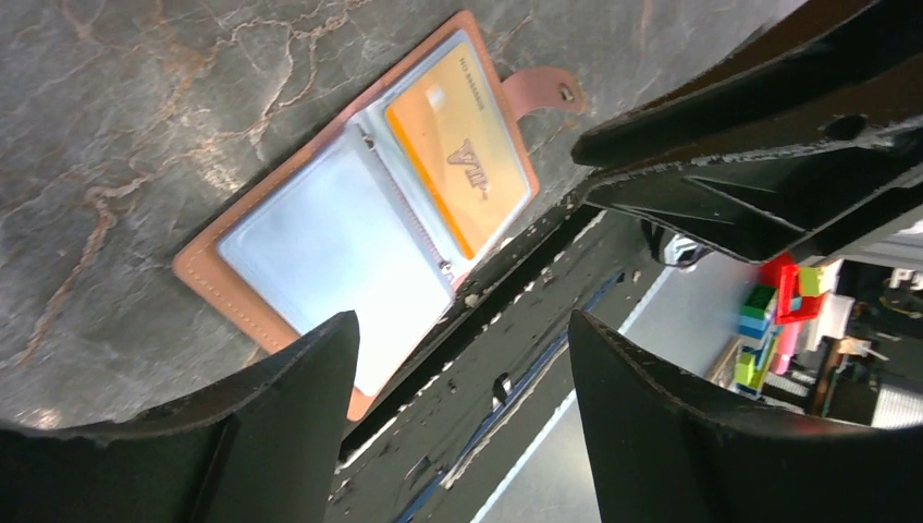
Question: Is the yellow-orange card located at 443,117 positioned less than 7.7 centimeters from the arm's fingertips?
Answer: No

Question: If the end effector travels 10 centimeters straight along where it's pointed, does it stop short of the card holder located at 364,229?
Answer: No

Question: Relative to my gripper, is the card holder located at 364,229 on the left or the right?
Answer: left

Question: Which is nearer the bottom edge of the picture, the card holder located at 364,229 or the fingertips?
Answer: The fingertips

